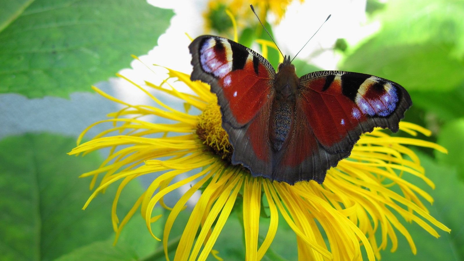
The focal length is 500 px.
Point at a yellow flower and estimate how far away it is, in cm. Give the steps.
Pixel: (225, 182)
Edges: (74, 149), (447, 230)
Size in the image = sqrt((447 - 74)**2 + (230 - 149)**2) = 382 px
True size ~ 9.3 cm
Distance from the camera = focal length * true size / size in the image = 500 * 9.3 / 382 = 12.2 cm
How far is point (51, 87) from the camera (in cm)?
11.5
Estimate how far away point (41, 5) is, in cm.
12.5
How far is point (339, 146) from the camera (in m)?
0.12
